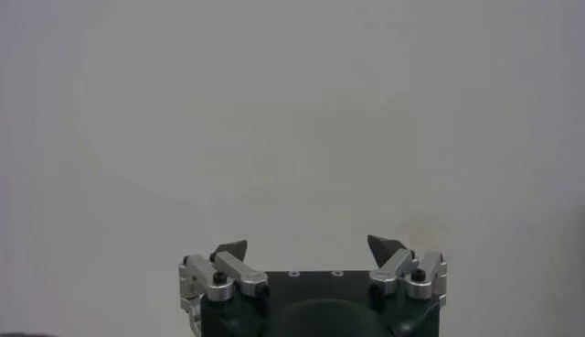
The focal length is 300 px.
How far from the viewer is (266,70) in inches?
21.91

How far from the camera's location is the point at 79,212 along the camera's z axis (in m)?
0.580

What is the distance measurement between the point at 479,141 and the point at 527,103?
10.2cm

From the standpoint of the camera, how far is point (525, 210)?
503 millimetres

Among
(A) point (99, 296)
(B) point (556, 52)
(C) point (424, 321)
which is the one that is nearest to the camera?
(C) point (424, 321)

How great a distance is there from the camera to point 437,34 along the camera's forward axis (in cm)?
52.7

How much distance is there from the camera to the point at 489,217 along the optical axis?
509 mm

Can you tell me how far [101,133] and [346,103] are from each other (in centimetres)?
47.1

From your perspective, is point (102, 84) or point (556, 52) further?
point (102, 84)

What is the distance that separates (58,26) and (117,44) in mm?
131

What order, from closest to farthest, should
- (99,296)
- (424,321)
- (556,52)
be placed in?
(424,321) → (556,52) → (99,296)

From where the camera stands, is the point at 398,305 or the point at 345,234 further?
the point at 345,234

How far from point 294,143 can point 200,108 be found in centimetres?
19.1

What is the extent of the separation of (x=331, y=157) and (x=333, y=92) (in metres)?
0.117

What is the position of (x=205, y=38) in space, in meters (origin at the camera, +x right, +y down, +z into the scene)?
(-0.170, -0.256, 0.568)

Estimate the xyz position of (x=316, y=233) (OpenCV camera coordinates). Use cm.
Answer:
(3.9, 10.5, 54.0)

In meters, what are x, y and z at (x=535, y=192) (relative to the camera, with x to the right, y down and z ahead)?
(0.405, 0.031, 0.502)

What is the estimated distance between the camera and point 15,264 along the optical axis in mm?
590

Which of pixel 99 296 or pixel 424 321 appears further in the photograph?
pixel 99 296

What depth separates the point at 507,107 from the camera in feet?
1.678

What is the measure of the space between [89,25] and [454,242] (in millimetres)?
799

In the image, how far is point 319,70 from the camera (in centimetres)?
54.7

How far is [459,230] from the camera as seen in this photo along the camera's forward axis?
51.4 centimetres
